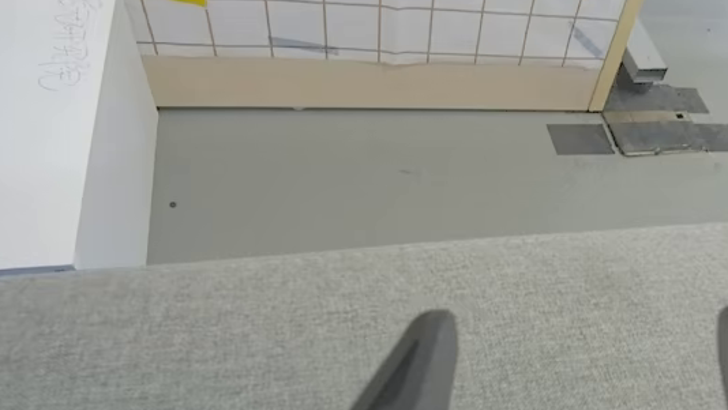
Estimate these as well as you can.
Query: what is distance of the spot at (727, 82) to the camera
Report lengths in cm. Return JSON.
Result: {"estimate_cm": 82.7}
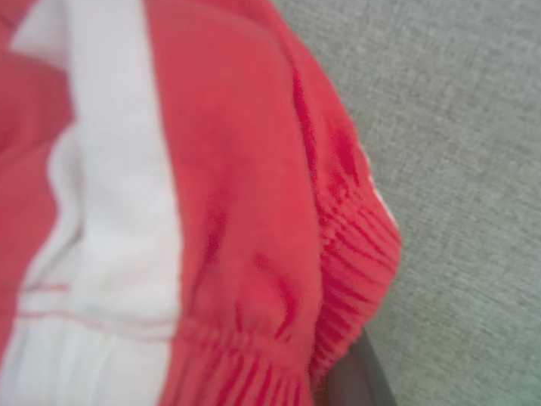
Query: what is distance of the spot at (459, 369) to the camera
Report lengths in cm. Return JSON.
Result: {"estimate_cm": 8.9}
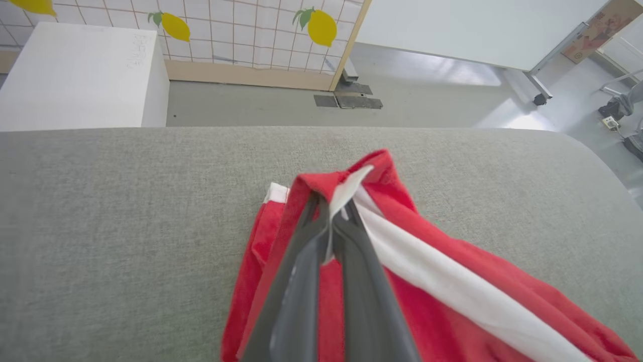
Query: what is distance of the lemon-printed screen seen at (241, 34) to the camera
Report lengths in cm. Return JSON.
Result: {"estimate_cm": 57.7}
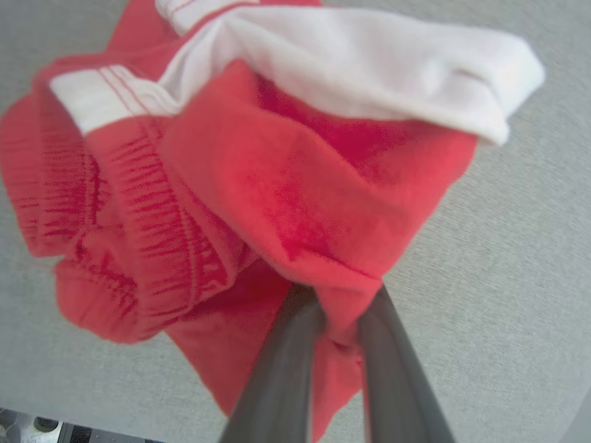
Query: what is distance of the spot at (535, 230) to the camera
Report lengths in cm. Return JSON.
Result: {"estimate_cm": 17.9}
